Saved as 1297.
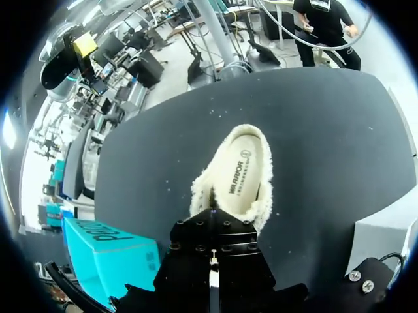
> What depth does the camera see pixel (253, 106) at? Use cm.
26.2 centimeters
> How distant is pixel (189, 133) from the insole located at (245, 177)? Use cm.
16.4 centimeters
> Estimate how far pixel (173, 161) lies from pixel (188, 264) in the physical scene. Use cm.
25.5 centimeters
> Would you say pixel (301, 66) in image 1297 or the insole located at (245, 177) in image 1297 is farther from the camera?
pixel (301, 66) in image 1297
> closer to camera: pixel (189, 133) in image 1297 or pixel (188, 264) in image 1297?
pixel (188, 264) in image 1297
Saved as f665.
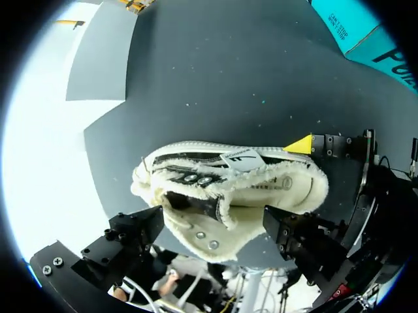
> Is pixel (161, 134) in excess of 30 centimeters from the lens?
no
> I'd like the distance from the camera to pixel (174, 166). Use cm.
15.2 centimeters
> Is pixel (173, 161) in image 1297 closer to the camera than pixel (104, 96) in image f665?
no
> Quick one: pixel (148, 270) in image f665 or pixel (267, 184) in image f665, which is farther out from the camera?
pixel (148, 270) in image f665
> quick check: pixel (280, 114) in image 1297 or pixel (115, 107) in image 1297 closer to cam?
pixel (280, 114) in image 1297
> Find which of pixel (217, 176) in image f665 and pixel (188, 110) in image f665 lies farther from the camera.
pixel (188, 110) in image f665
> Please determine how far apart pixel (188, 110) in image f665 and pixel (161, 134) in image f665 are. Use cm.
6.4 centimeters
